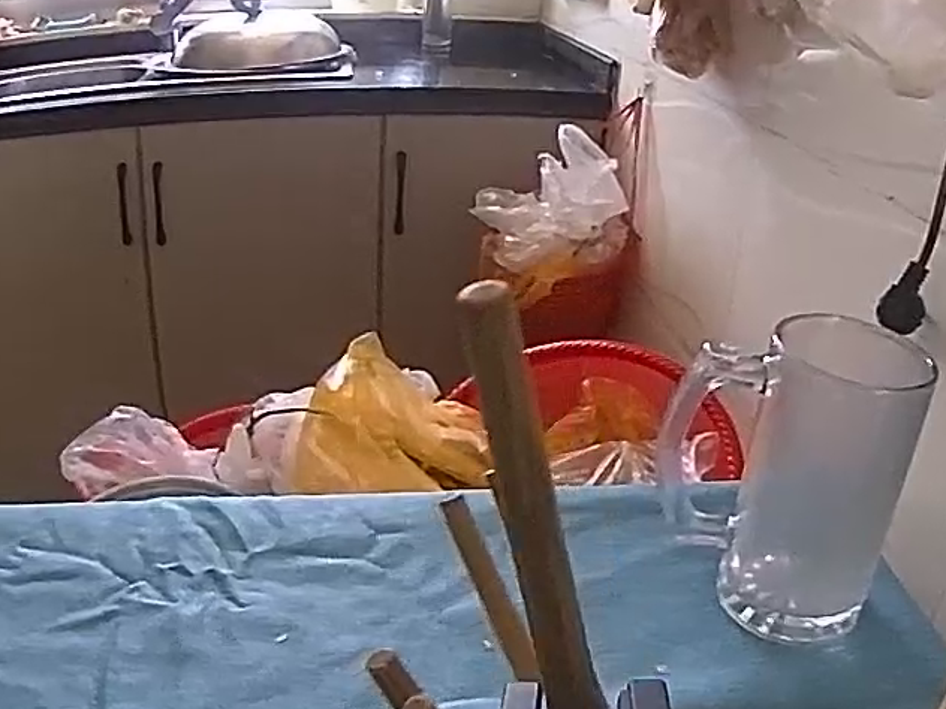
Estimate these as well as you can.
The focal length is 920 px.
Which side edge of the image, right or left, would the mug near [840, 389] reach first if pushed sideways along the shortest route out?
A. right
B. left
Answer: A. right
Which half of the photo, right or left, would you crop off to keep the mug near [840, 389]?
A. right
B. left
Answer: B. left
